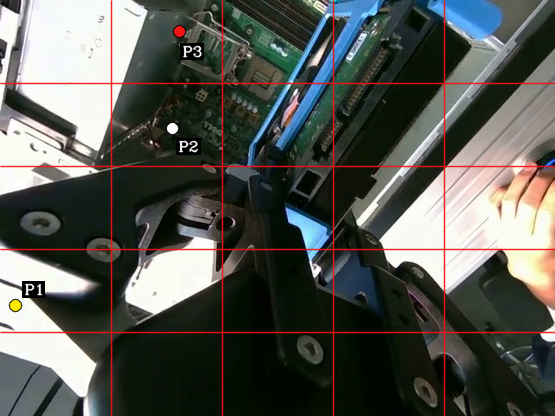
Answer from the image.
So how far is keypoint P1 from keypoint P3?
Approx. 0.351 m.

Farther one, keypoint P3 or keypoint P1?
Keypoint P3.

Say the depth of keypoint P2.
Approx. 0.435 m.

